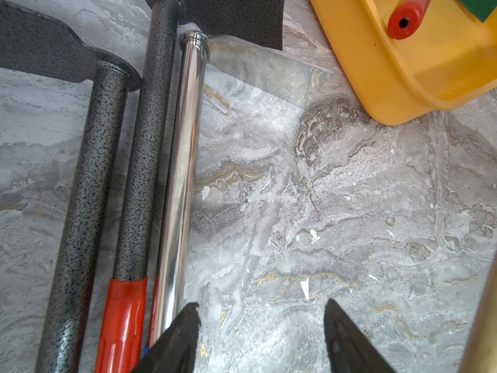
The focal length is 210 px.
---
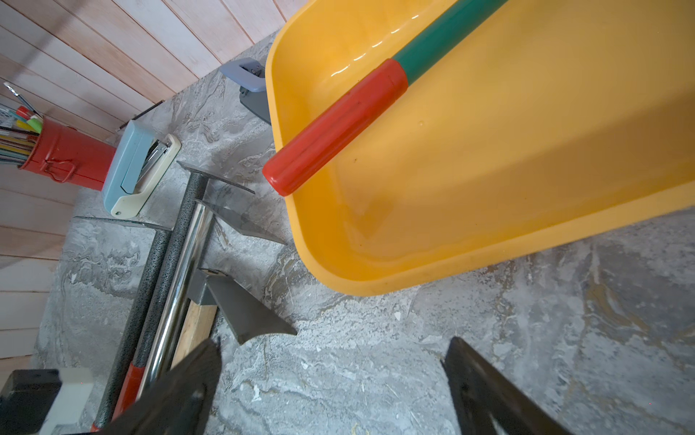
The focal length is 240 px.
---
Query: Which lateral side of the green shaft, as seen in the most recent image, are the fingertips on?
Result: left
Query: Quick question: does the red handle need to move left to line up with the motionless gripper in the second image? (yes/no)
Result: yes
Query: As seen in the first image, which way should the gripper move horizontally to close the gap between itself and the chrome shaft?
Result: left
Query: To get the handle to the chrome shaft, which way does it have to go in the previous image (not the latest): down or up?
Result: up
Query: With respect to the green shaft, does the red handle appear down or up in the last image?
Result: down
